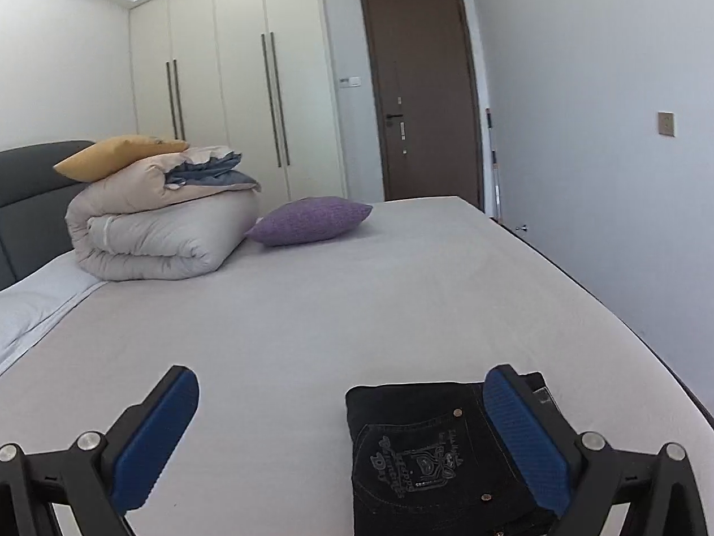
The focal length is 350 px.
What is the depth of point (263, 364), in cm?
60.0
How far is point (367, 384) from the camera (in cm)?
51.5
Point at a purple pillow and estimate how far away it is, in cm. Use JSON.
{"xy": [312, 219], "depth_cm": 121.1}
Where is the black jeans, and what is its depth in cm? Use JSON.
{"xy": [441, 492], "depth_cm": 28.8}
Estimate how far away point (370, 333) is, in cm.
65.0
